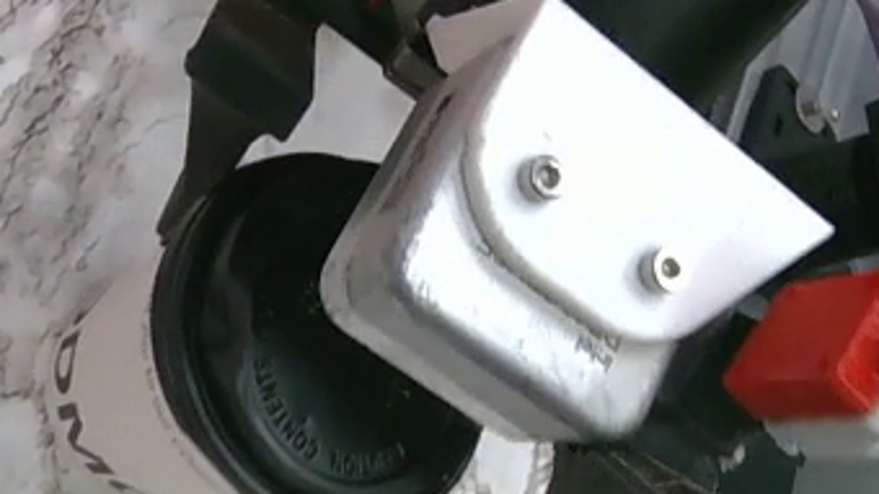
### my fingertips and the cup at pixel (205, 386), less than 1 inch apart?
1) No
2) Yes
1)

